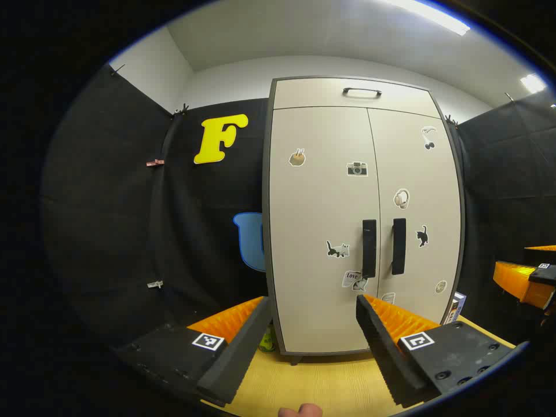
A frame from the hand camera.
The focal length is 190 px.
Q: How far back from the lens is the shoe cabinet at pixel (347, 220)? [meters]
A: Around 0.392 m.
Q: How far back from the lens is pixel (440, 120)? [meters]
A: Around 0.333 m.
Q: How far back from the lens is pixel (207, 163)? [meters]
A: Around 0.888 m.
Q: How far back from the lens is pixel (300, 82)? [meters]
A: Around 0.441 m.
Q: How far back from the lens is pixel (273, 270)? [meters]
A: Around 0.422 m.
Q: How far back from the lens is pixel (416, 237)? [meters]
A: Around 0.349 m.
